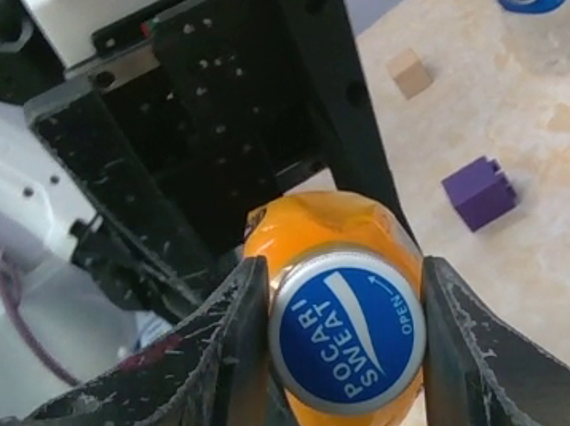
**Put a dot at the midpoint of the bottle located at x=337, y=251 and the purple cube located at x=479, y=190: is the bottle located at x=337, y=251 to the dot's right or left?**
left

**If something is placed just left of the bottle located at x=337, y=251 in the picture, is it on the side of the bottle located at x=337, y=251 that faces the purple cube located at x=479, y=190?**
no

